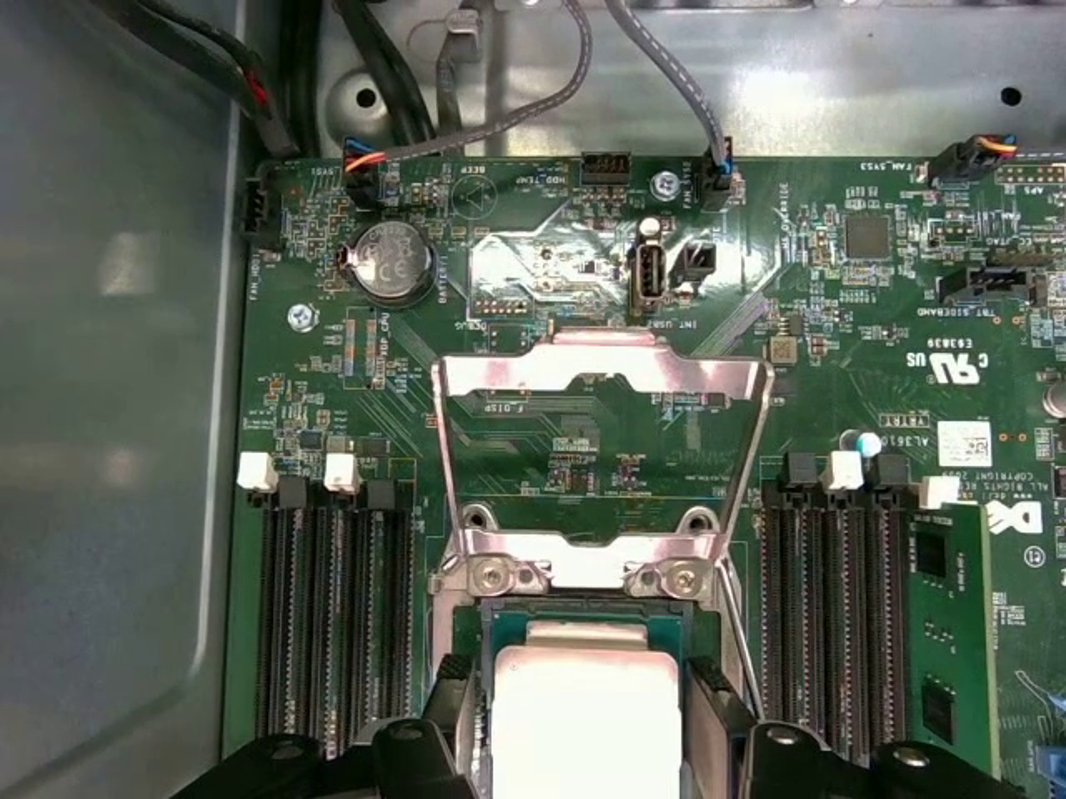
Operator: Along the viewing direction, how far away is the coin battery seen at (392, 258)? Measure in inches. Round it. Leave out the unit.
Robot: 7
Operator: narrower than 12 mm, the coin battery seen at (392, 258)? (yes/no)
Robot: No
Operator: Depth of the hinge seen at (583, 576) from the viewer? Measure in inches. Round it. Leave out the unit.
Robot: 6
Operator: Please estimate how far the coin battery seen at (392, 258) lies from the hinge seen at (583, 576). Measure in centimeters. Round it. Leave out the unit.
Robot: 9
